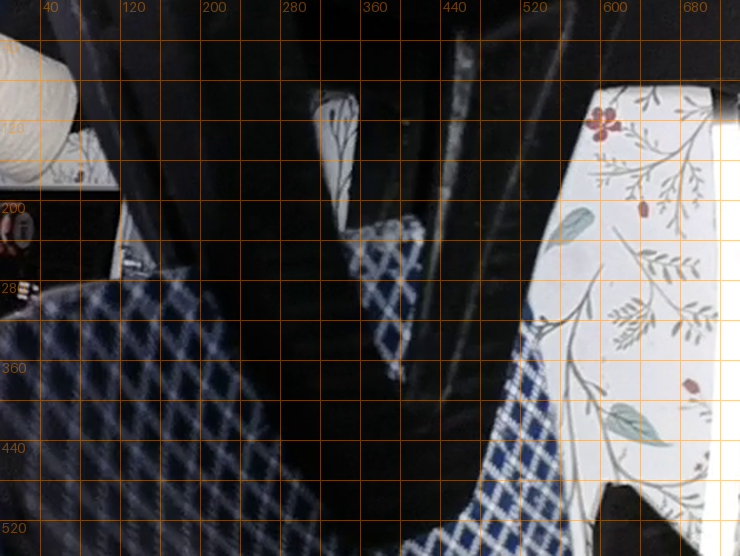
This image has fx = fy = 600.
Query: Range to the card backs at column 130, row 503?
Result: 49 millimeters
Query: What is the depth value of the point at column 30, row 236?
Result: 389 millimeters
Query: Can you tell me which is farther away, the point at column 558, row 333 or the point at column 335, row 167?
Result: The point at column 335, row 167
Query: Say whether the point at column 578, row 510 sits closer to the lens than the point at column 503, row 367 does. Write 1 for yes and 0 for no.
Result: 0
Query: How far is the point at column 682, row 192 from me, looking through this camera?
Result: 261 millimeters
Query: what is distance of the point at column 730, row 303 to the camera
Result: 259 millimeters
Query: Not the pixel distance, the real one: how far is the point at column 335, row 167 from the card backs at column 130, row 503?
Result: 292 millimeters
